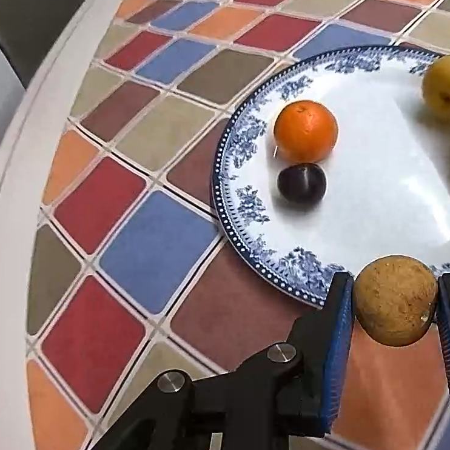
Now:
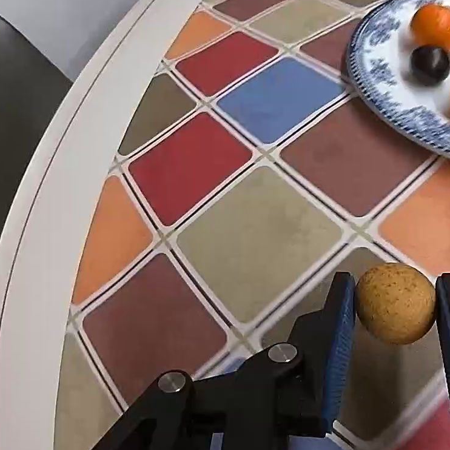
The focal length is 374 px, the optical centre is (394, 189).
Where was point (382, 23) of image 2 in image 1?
[246, 130]
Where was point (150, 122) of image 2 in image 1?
[46, 290]
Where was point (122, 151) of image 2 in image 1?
[31, 327]
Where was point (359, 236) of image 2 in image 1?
hidden
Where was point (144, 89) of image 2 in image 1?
[32, 245]
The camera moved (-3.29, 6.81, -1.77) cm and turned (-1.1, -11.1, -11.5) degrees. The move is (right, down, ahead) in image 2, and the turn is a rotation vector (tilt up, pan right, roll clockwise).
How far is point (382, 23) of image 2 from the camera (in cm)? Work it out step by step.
Same point in image 1: (246, 130)
Lens distortion: too large to triangulate
Depth ≈ 26.6 cm
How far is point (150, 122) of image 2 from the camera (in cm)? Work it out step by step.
Same point in image 1: (46, 290)
Lens distortion: too large to triangulate
Depth ≈ 22.4 cm
